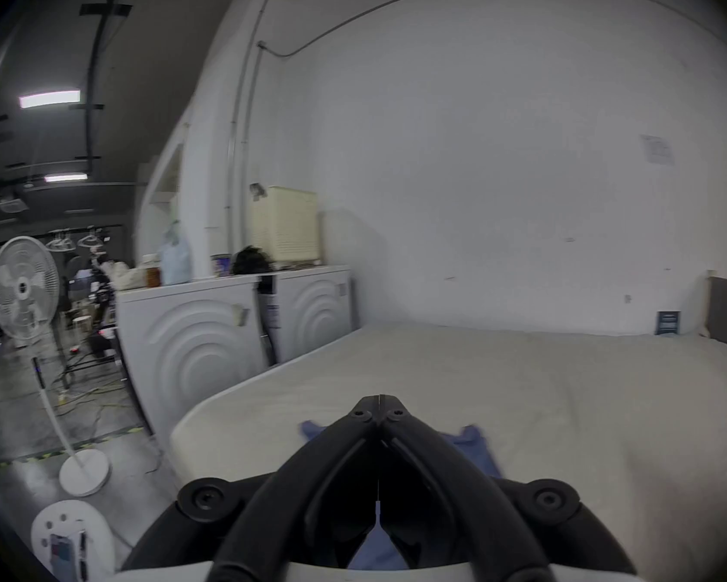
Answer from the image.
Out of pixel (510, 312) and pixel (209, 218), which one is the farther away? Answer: pixel (209, 218)
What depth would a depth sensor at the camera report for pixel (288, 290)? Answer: 109 cm
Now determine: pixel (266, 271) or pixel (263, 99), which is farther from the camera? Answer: pixel (263, 99)
